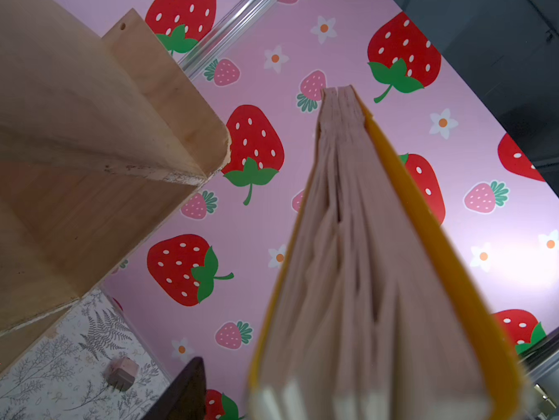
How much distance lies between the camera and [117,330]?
0.65 meters

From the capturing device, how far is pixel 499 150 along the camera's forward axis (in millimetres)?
603

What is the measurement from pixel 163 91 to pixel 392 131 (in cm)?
50.3

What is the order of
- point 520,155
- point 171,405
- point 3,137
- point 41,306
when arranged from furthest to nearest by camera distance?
point 520,155 > point 41,306 > point 3,137 > point 171,405

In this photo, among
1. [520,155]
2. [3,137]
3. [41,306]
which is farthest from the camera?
[520,155]

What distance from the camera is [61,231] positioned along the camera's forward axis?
14.13 inches

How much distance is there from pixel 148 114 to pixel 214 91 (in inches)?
17.44

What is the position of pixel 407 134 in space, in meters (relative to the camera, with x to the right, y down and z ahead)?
(0.298, -0.161, 0.633)

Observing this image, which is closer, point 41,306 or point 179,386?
point 179,386

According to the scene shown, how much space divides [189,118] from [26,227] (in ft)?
0.79

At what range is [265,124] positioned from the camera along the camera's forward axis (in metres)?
0.69

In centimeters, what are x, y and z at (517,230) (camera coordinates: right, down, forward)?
(54.0, 4.3, 60.5)

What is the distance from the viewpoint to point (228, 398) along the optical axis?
0.71 metres

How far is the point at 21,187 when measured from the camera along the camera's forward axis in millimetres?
363

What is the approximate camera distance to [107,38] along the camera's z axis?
0.34m

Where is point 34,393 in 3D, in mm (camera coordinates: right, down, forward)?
(-378, 266, 449)

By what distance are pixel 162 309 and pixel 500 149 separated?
34.83 inches

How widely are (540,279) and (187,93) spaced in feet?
2.63

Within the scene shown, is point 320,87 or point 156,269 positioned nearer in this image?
point 320,87

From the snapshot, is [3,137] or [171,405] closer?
[171,405]

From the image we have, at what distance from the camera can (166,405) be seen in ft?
0.23

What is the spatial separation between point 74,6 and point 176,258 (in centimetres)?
49.9

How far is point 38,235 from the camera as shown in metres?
0.36
